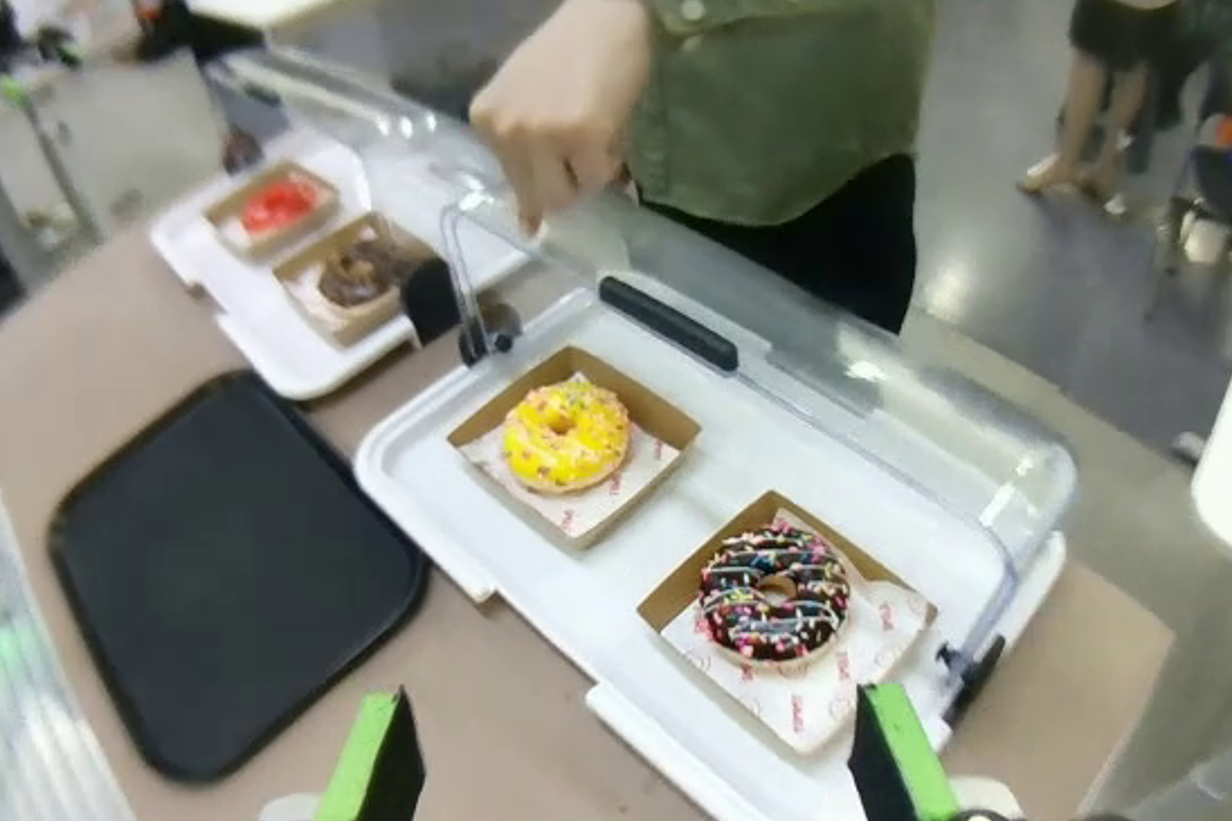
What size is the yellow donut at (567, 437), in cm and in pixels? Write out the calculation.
Actual span ≈ 9.1 cm
Edges: (504, 437), (628, 437)
Apparent span = 628 − 504 = 124 px
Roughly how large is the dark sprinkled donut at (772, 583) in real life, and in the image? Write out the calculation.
Actual span ≈ 9.1 cm
Edges: (700, 593), (848, 593)
Apparent span = 848 − 700 = 148 px
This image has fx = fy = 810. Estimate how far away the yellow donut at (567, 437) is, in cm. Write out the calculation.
Distance = focal length × actual span ÷ apparent span = 810 × 9.1 ÷ 124 = 59.4 cm
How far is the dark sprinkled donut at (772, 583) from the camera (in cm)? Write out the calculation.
Distance = focal length × actual span ÷ apparent span = 810 × 9.1 ÷ 148 = 49.8 cm
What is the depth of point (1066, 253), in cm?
215.7
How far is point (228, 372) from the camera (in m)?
0.67
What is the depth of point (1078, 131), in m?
2.19
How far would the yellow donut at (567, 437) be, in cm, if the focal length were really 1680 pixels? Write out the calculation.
Distance = focal length × actual span ÷ apparent span = 1680 × 9.1 ÷ 124 = 123.3 cm
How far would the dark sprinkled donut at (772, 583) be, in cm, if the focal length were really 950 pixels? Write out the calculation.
Distance = focal length × actual span ÷ apparent span = 950 × 9.1 ÷ 148 = 58.4 cm
